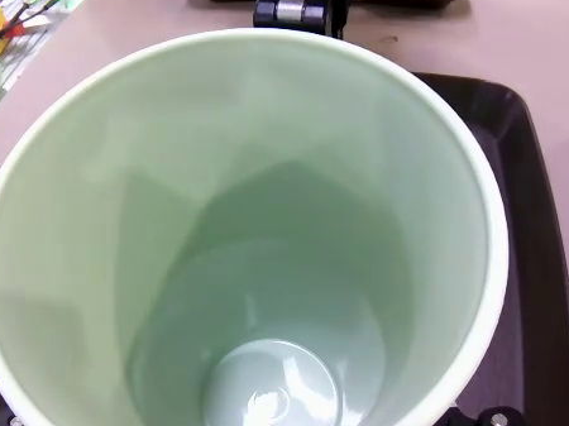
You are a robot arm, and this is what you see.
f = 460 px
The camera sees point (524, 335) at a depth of 20.7 cm.
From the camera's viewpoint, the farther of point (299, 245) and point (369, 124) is point (299, 245).
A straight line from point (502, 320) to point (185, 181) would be 17.9 cm long.
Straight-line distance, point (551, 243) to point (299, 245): 15.4 cm.
